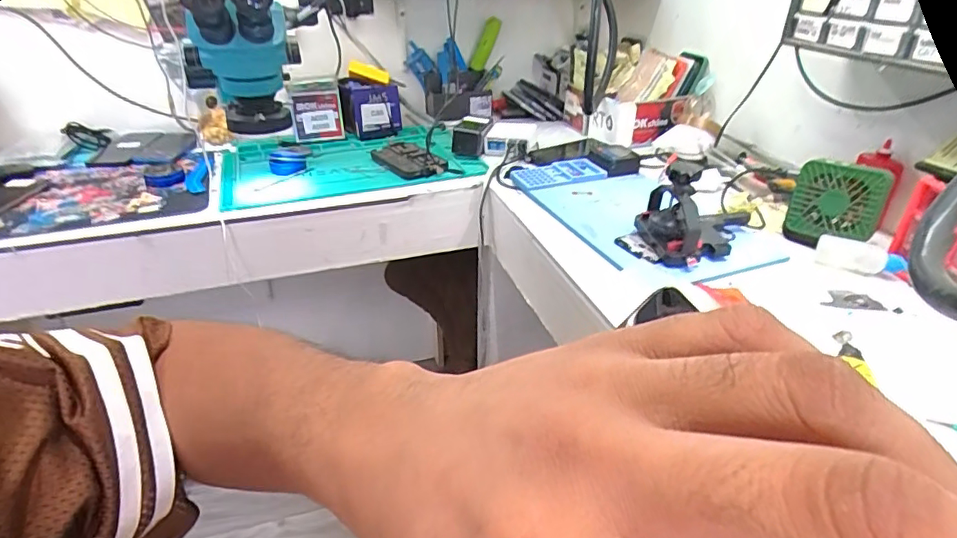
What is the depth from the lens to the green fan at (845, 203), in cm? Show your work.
Edges: (789, 203), (887, 203)
Physical size parallel to the image plane ≈ 12.6 cm
Size in the image = 887 - 789 = 98 px
Focal length ≈ 540 px
Distance from the camera = focal length × physical size / size in the image = 540 × 12.6 / 98 = 69.4 cm
